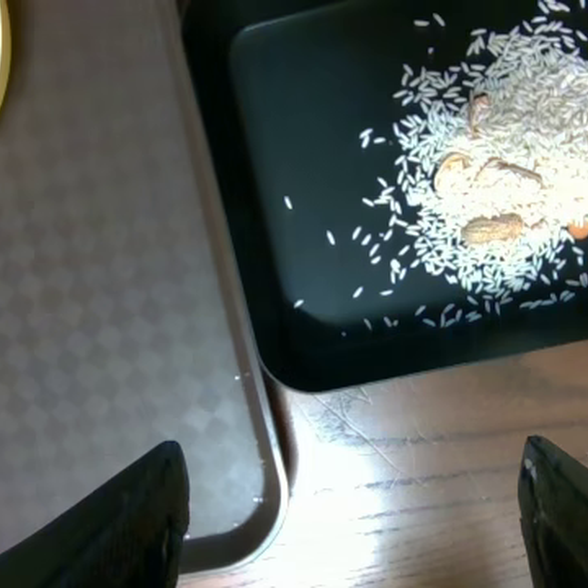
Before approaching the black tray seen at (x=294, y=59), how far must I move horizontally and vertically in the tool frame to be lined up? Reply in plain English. Move the gripper 1.0 inches left and 2.6 inches up.
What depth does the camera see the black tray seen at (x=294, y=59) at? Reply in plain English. Around 10.2 inches.
